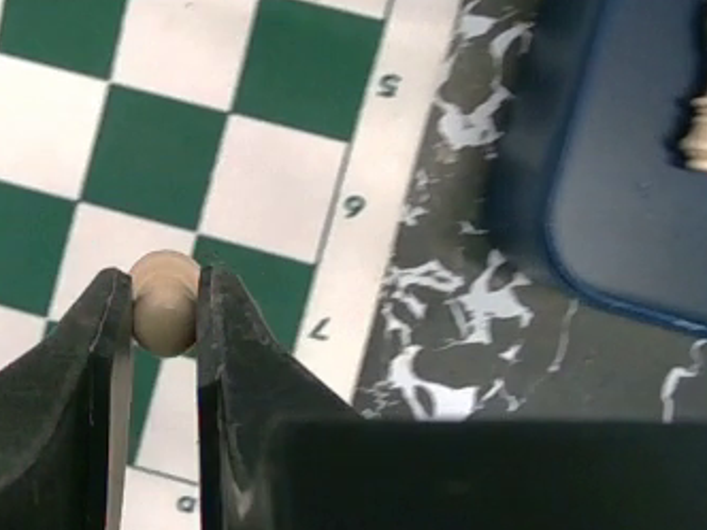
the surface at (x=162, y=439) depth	279 mm
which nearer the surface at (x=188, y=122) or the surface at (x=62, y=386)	the surface at (x=62, y=386)
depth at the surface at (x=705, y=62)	277 mm
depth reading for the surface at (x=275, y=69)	267 mm
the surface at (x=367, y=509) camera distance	34 mm
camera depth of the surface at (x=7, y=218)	266 mm
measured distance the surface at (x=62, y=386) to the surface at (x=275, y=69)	189 mm
